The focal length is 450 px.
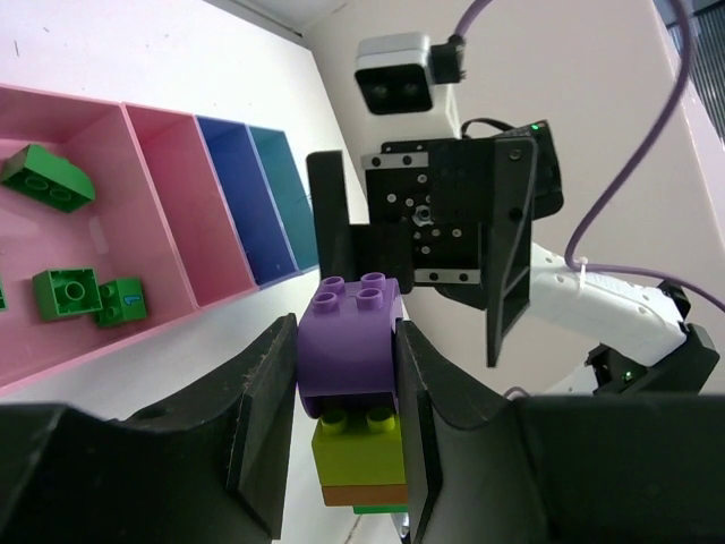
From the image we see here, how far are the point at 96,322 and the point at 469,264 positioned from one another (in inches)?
10.80

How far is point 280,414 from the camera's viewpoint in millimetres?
112

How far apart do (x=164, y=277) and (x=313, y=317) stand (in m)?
0.230

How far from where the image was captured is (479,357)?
934mm

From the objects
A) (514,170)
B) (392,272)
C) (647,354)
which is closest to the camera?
(514,170)

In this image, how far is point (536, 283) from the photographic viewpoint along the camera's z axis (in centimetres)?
39.2

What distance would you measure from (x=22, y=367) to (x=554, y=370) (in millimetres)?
860

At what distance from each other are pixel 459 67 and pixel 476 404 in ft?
0.742

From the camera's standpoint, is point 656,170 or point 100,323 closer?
point 100,323

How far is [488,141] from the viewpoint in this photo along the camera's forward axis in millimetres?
258

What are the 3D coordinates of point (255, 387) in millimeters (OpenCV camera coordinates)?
(-22, 23, 89)

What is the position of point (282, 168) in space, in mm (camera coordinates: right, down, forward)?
(-101, -125, 532)

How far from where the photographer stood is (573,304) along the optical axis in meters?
0.401

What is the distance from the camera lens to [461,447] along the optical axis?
1.90 inches

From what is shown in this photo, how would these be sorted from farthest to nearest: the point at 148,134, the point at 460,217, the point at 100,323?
the point at 148,134 > the point at 100,323 > the point at 460,217

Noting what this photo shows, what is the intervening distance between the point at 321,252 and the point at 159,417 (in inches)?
7.88

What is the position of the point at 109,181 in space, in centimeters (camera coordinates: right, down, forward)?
(-19.8, -6.9, 33.8)

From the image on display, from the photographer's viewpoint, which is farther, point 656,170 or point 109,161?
point 656,170

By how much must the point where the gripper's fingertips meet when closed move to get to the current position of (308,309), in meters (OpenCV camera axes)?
(-0.014, -0.005, 0.008)

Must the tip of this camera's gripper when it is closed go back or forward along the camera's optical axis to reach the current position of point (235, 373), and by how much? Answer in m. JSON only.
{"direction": "back", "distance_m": 0.054}

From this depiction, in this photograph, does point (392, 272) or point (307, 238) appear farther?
point (307, 238)

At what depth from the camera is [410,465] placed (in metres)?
0.100

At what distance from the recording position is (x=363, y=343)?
0.141 m

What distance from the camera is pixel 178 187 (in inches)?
16.13

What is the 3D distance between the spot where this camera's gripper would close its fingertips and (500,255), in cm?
12.2

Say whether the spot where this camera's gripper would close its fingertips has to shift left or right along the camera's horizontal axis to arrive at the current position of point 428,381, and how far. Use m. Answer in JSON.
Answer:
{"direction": "right", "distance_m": 0.019}

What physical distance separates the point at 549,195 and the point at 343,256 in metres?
0.178
